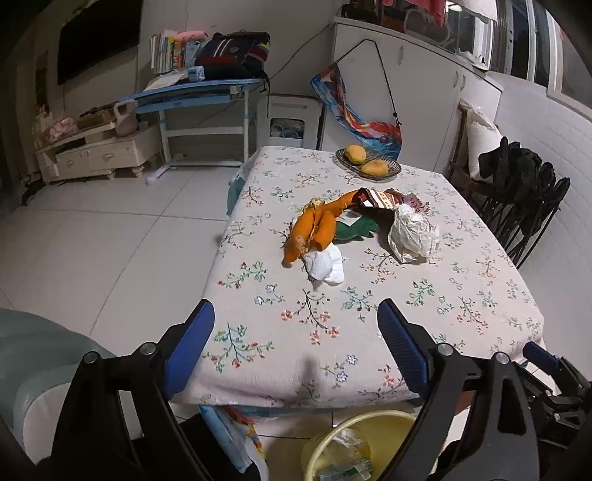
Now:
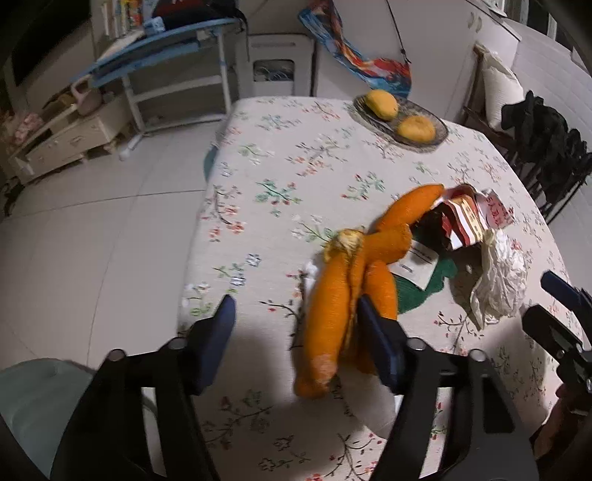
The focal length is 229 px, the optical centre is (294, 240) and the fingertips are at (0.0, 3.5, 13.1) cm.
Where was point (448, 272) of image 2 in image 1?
[371, 226]
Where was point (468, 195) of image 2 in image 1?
[390, 193]
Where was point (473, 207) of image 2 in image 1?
[390, 197]
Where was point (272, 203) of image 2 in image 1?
[279, 196]
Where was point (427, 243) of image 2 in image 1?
[356, 210]
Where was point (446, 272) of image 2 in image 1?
[370, 226]
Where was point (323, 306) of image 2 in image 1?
[301, 221]
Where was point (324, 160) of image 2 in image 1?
[310, 182]
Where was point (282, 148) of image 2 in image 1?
[287, 174]
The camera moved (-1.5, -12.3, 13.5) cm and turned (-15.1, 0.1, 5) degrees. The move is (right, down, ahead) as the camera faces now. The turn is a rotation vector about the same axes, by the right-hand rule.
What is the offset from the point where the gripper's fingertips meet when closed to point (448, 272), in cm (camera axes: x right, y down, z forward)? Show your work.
In image 1: (371, 226)
Lens distortion: too large to triangulate
Depth ~ 13.6 cm
Right of the camera ~ 11.1 cm
Down from the camera ~ 2.3 cm
Offset = (right, down, depth) - fingertips = (11.1, 2.3, 13.6) - (0.0, 3.5, 13.1) = (11.1, -1.2, 0.5) cm
Between the fingers? no
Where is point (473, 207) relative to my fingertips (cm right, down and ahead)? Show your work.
In image 1: (390, 197)
Lens distortion: significant, but it mostly cancels in the depth
Without the rotation = (390, 197) rotated by (15.1, -0.1, -5) degrees = (391, 120)
Shift in y = 120 - 207 = -87 px
Pixels from centre = 120 - 240 = -120 px
Depth = (focal length * move down - pixels from centre * move ahead) / shift = (229 * (-12.3) - (-120) * 13.5) / (-87) = (-2816.7 - (-1620)) / (-87) = -1196.7 / (-87) = 13.8 cm
Right of the camera ~ 14.1 cm
Down from the camera ~ -2.6 cm
Offset = (right, down, depth) - fingertips = (14.1, -2.6, 13.8) - (0.0, 3.5, 13.1) = (14.1, -6.1, 0.7) cm
Between the fingers? no
